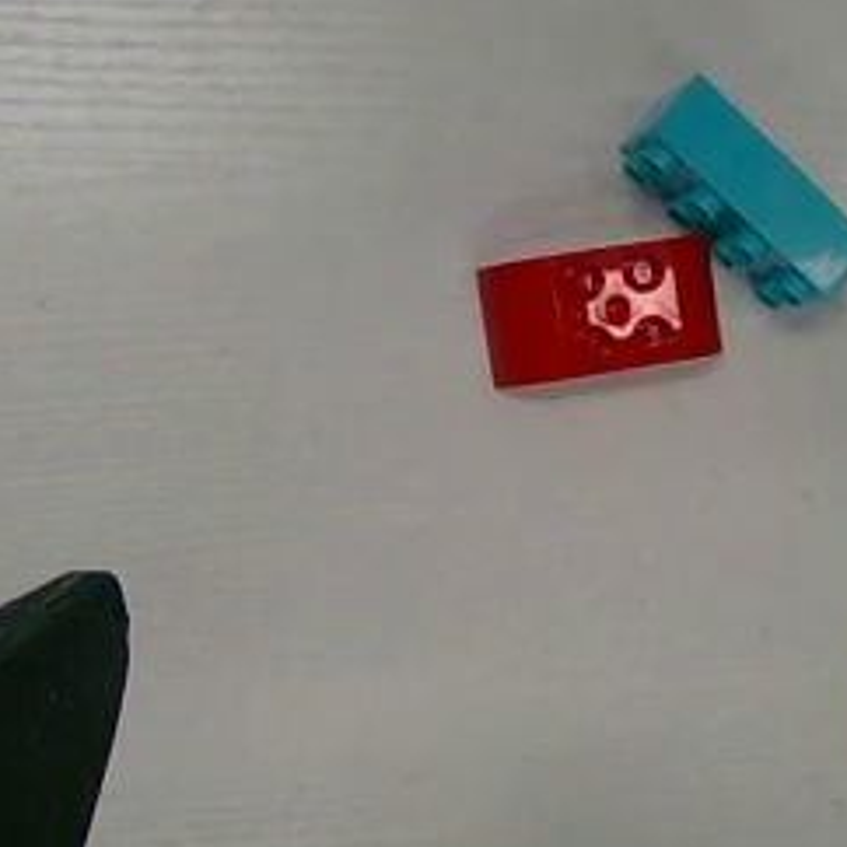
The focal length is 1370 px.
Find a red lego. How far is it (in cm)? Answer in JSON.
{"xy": [600, 313], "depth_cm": 34.4}
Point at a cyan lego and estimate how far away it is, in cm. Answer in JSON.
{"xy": [747, 194], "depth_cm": 33.8}
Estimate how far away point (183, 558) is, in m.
0.344
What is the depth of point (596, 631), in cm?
36.7
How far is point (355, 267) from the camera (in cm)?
35.0
